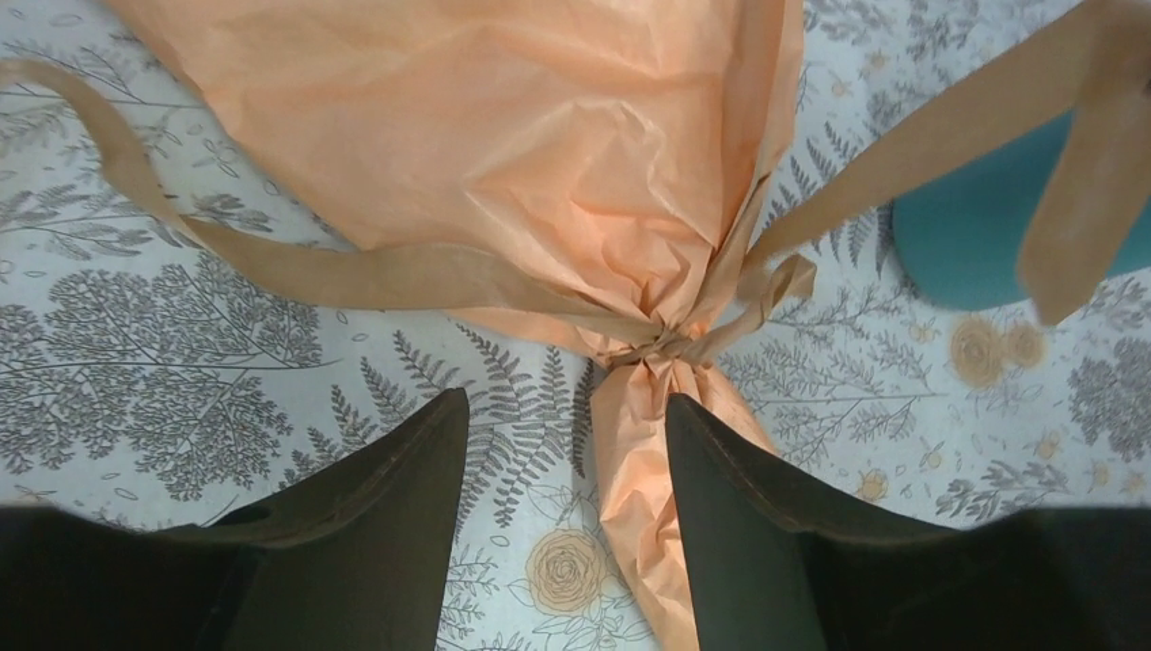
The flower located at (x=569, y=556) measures 3.9 cm across.
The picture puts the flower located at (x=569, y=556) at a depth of 28.1 cm.
